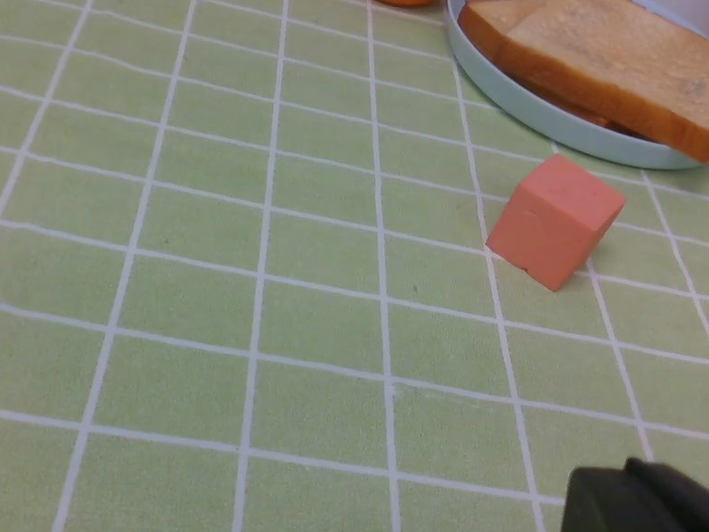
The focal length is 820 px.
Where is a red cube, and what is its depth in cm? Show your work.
Pixel: (555, 221)
Endpoints: (521, 268), (586, 172)
Span in the image = √((586 - 521)² + (268 - 172)²) = 116 px
True span ≈ 4.5 cm
Distance = focal length × true span / span in the image = 820 × 4.5 / 116 = 31.8 cm
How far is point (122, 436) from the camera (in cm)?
23.1
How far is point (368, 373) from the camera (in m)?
0.272
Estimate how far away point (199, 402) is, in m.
0.246
